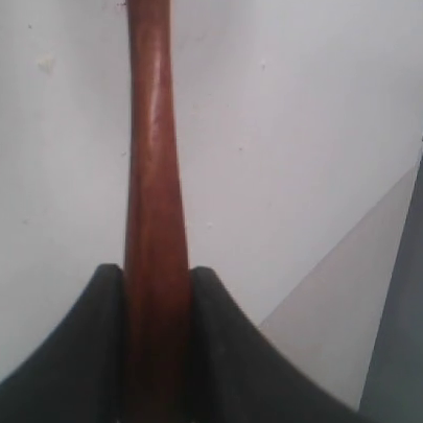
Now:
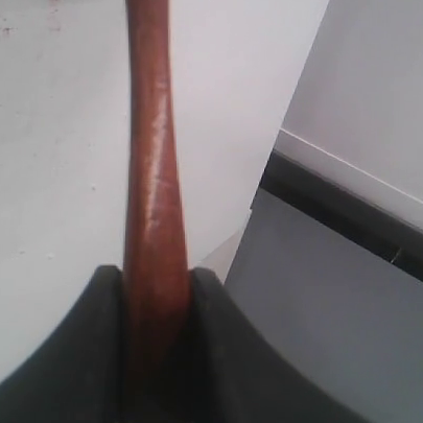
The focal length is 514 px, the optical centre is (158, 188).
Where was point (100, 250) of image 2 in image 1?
[259, 211]
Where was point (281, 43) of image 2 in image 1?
out of view
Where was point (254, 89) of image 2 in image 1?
[406, 2]
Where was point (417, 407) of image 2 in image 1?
out of view
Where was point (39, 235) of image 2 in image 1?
[194, 205]
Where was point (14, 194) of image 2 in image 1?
hidden
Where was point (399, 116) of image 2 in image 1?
out of view
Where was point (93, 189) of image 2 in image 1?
[240, 150]
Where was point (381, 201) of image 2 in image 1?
out of view
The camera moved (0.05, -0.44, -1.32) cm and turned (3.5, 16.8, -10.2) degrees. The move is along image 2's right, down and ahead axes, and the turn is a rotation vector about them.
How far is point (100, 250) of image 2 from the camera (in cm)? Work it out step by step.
In image 1: (259, 211)
Lens distortion: small
Without the rotation = (259, 211) rotated by (-3.5, -16.8, 10.2) degrees = (99, 246)
Disparity in y = 246 − 250 = -4 px, too small to triangulate
Depth ≈ 46.5 cm
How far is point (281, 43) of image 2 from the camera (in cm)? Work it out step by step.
In image 1: out of view, so can't triangulate
Depth ≈ 55.5 cm
